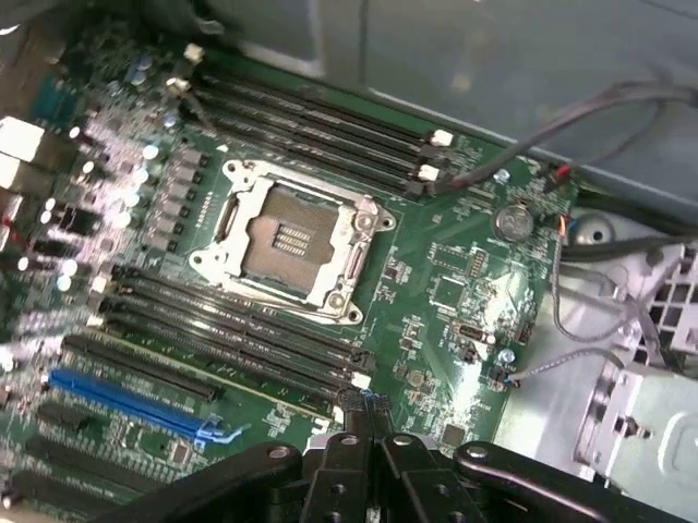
does the surface at x=137, y=260 exceed 50 centimeters in distance from the camera
(yes/no) -> no
Who's farther from the camera here, the surface at x=569, y=63 or the surface at x=629, y=503? -> surface at x=569, y=63
Find the real distance, not the image one, between the surface at x=305, y=394 and the surface at x=656, y=198. Give it in cm. Number only. -> 22.8
